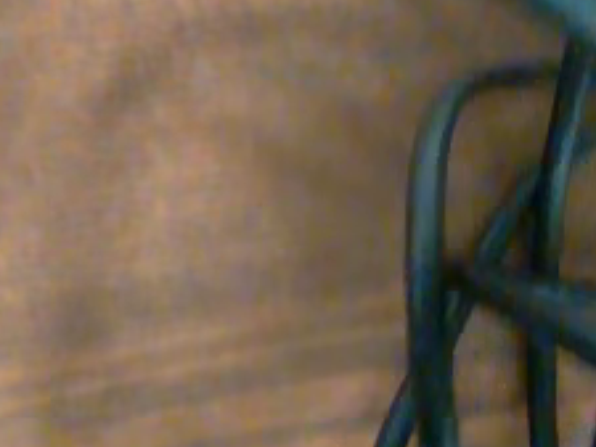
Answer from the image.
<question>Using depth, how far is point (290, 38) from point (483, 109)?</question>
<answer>4.6 cm</answer>
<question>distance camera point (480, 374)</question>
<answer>18.5 cm</answer>
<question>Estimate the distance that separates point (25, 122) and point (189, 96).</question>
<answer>3.4 cm</answer>
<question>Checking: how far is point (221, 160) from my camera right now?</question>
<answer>17.9 cm</answer>
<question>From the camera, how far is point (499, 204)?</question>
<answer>19.2 cm</answer>
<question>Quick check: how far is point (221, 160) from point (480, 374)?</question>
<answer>7.1 cm</answer>
